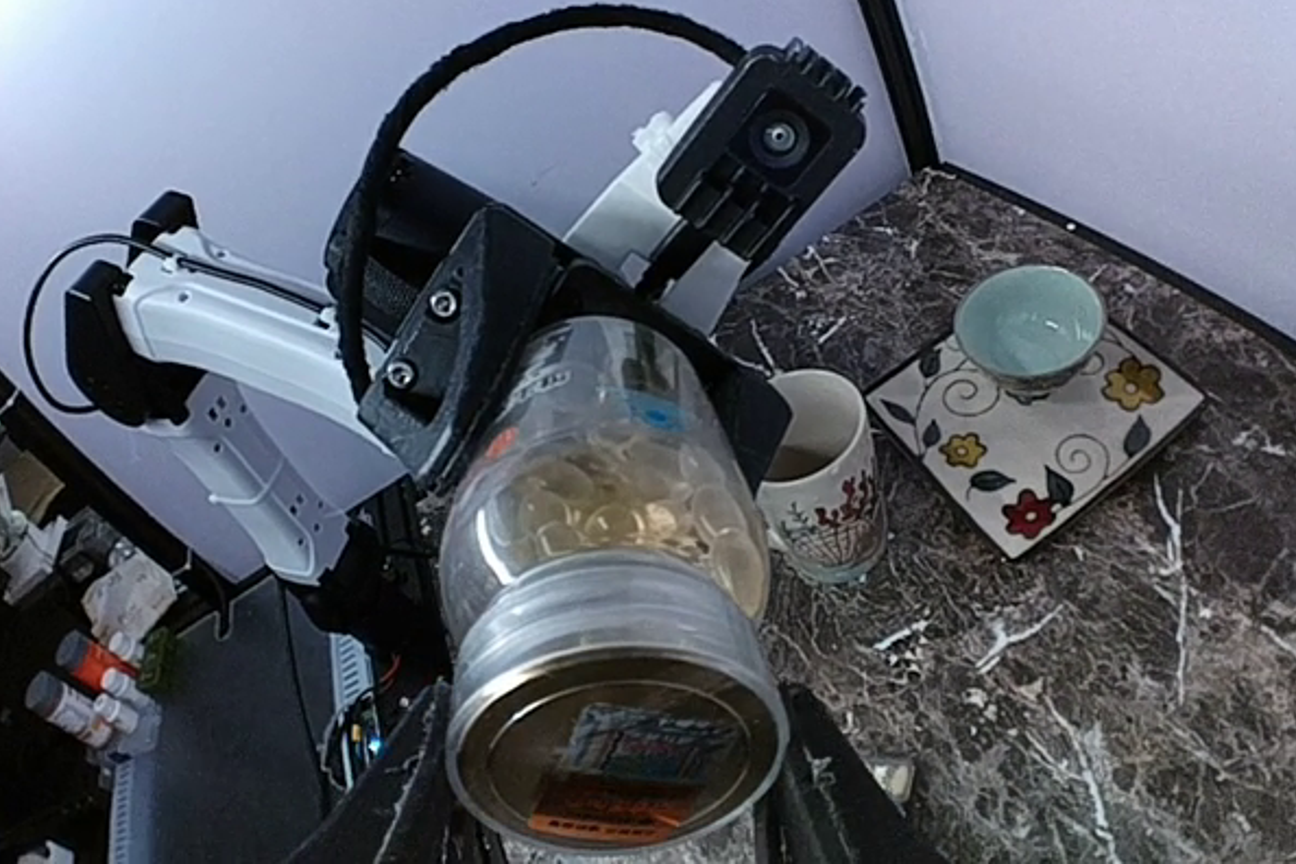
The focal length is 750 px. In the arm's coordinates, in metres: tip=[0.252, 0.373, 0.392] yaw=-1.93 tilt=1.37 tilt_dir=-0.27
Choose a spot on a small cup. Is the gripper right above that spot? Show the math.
Small cup: at (819, 494)
Where the gripper would land: (615, 721)
Gap right in the picture ≈ 0.013 m
Gap up in the picture ≈ 0.236 m
Picture right, in the arm's axes = (cos(yaw), sin(yaw)) = (cos(-1.93), sin(-1.93)) = (-0.352, -0.936)
Picture up, in the arm's axes = (-sin(yaw), cos(yaw)) = (0.936, -0.352)
Move = gap right × picture right + gap up × picture up = 0.013 × (-0.352, -0.936) + 0.236 × (0.936, -0.352) = (0.216, -0.095) m
New position = tip + move = (0.252, 0.373) + (0.216, -0.095) = (0.468, 0.278) m
Distance to move = √(0.216² + (-0.095)²) = 0.236 m
Lined up (within 0.02 m)? 0.236 ≥ 0.02, so no
